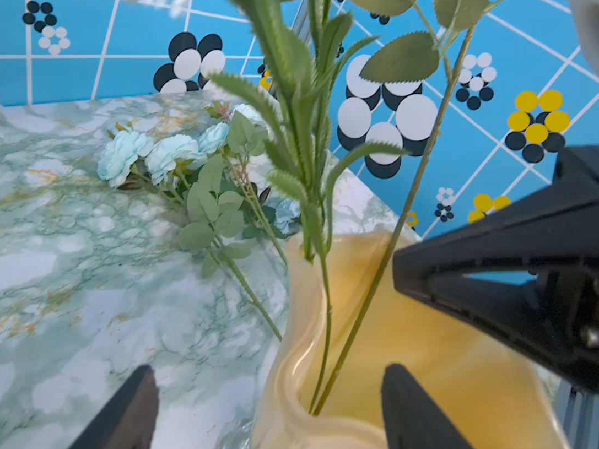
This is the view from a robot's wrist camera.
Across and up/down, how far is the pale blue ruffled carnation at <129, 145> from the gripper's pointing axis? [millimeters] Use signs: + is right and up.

(-167, -90)

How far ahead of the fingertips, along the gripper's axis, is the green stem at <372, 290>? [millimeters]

116

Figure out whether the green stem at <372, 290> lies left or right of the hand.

right

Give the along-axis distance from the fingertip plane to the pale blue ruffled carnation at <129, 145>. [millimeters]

368

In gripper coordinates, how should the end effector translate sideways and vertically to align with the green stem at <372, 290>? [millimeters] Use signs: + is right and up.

(69, -79)

